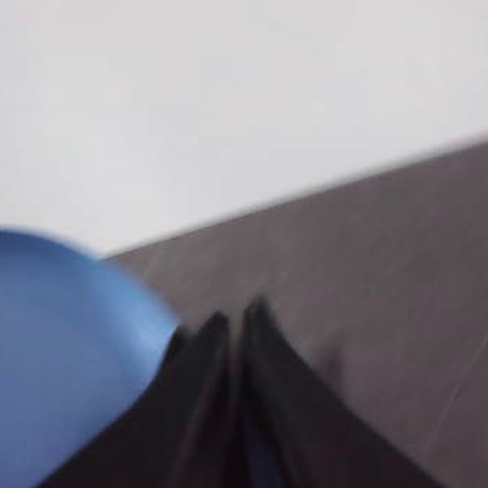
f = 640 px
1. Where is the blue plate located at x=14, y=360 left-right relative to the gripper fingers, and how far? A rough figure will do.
left: 0.12 m
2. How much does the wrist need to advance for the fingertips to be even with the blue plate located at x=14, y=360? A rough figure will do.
0.19 m
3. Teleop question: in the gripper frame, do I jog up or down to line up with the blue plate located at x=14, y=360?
down
